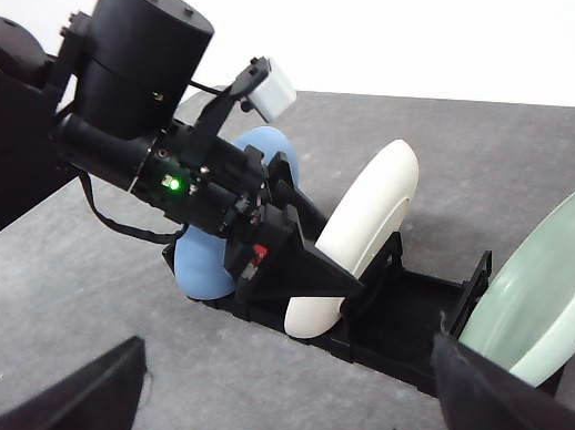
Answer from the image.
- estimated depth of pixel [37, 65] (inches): 11.6
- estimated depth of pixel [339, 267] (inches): 14.3
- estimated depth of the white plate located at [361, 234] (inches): 14.6
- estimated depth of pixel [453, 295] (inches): 19.3
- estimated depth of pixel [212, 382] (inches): 19.5
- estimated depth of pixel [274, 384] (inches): 18.7
